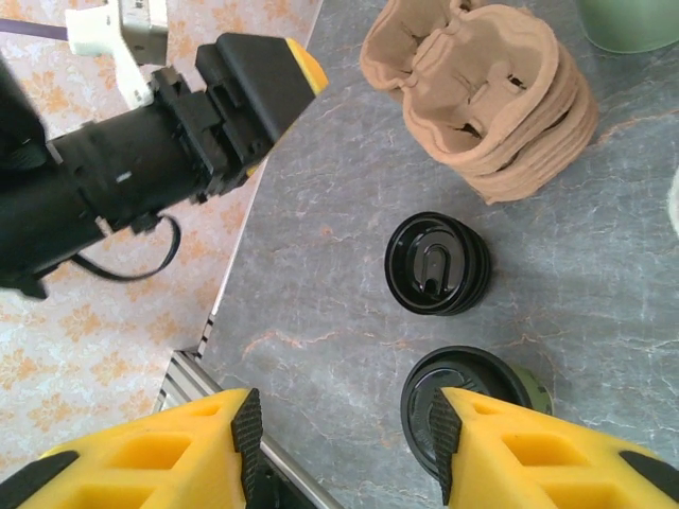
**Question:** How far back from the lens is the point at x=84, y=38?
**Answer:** About 23.2 centimetres

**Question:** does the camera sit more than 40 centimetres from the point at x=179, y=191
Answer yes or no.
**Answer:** No

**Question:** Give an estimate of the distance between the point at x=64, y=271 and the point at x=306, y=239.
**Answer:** About 33.7 centimetres

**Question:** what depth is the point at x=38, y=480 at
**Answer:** About 5.7 centimetres

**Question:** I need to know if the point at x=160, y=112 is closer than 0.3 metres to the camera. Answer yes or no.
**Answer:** Yes

